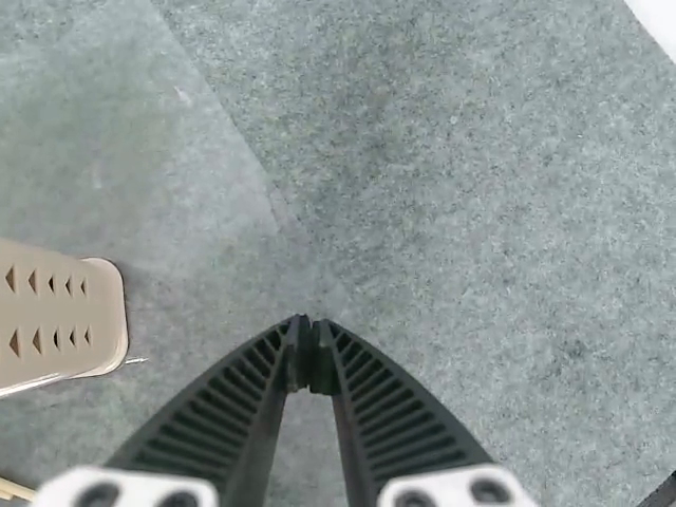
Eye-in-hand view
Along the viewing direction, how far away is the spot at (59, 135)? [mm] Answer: 320 millimetres.
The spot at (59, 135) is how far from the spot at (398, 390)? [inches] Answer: 13 inches.
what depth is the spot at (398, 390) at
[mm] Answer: 101 millimetres.
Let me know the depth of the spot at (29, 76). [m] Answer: 0.32 metres.
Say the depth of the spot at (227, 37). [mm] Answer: 338 millimetres.
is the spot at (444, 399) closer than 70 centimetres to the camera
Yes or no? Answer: Yes.
